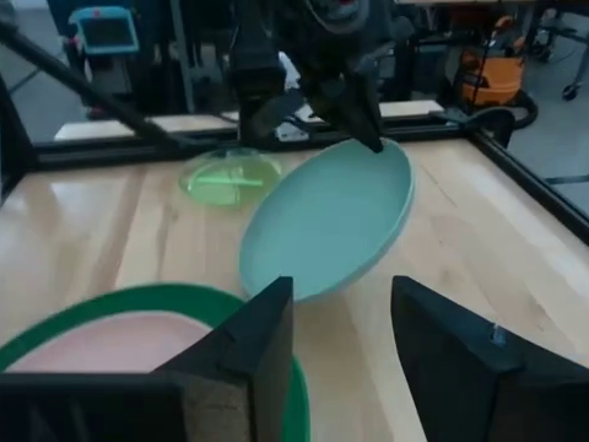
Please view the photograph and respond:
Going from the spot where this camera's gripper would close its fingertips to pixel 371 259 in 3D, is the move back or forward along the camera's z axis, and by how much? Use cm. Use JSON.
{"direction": "forward", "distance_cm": 17.3}

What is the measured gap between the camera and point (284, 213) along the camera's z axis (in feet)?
1.343

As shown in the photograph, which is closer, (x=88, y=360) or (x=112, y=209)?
(x=88, y=360)

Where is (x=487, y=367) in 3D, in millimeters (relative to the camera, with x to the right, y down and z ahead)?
(30, 22, 60)

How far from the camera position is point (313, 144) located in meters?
0.636

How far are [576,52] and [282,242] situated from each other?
4.581m

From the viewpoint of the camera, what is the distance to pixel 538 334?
1.140ft

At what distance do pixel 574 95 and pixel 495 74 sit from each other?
109.4 centimetres

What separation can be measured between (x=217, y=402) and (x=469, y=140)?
0.717m

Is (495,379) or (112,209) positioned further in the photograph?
(112,209)

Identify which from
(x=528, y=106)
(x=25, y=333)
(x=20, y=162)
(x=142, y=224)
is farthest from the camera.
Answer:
(x=528, y=106)

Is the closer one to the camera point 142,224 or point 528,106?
point 142,224

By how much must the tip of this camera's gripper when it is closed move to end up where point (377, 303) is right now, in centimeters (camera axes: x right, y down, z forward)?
(6.7, 6.0, 26.9)

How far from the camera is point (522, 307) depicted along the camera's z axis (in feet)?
1.223

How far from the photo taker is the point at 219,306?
320 mm

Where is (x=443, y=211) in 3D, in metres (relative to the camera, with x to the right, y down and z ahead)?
(0.191, -0.012, 0.504)

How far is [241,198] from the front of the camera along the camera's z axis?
527 millimetres

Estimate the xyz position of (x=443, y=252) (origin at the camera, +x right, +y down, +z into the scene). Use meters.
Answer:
(0.167, 0.035, 0.441)

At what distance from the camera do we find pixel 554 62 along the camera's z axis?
3955 mm

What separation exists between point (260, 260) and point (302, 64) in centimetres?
18.3

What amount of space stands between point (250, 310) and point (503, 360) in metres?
0.047

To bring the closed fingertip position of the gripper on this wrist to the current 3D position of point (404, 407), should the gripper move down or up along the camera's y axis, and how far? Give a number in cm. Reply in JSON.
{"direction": "down", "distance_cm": 12.0}

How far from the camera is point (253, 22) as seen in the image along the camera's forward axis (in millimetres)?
536

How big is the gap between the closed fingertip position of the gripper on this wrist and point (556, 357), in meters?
0.055

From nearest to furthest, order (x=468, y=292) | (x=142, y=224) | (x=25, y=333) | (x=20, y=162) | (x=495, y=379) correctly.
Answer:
1. (x=495, y=379)
2. (x=25, y=333)
3. (x=468, y=292)
4. (x=142, y=224)
5. (x=20, y=162)

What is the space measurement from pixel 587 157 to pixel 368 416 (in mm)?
2847

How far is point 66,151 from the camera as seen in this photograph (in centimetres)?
60.3
